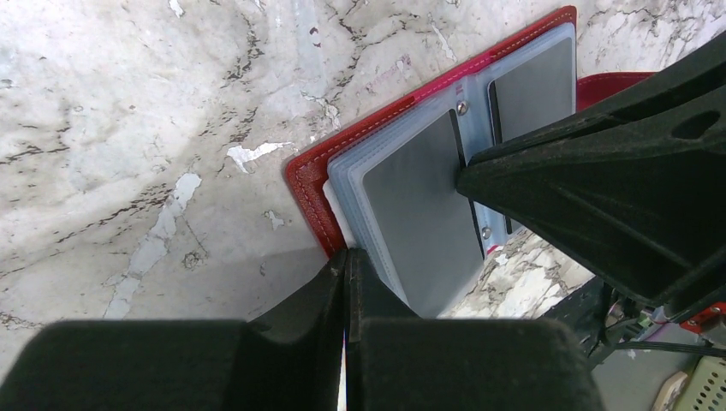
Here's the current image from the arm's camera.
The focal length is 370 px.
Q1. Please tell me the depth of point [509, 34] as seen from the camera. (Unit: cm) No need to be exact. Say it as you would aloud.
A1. sixteen centimetres

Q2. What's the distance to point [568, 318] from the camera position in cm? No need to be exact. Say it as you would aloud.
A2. thirty-one centimetres

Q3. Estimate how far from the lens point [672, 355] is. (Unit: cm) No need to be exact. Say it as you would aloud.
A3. fifty-four centimetres

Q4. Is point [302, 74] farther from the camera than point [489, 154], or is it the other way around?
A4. point [489, 154]

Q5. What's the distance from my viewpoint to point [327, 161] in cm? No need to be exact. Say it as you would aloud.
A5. thirteen centimetres

